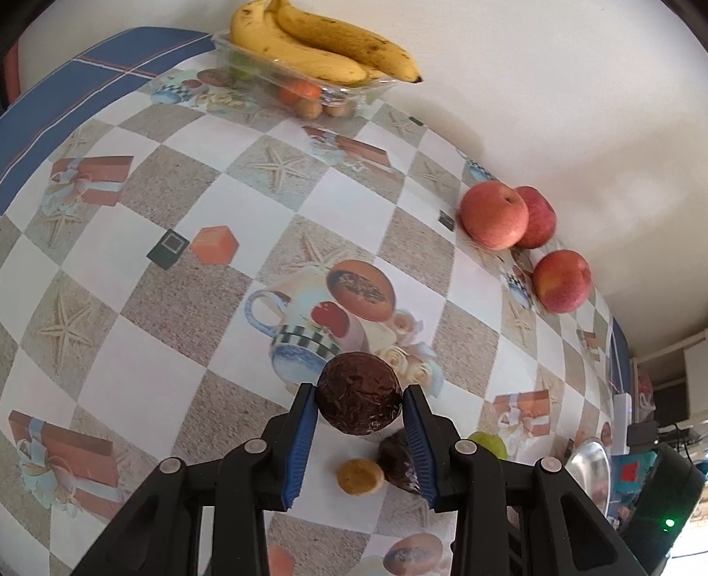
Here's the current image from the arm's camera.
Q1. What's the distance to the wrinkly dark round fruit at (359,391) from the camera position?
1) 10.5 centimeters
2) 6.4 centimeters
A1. 1

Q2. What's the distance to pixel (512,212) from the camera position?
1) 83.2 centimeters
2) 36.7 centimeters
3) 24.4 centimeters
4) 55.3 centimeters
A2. 3

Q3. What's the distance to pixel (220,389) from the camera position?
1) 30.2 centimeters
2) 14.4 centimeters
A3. 2

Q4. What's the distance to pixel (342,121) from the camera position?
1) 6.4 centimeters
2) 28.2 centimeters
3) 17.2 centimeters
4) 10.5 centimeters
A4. 2

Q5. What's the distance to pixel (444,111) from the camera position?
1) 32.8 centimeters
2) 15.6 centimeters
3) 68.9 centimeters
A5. 1

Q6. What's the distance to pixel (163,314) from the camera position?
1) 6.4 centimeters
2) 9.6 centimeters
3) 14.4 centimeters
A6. 3

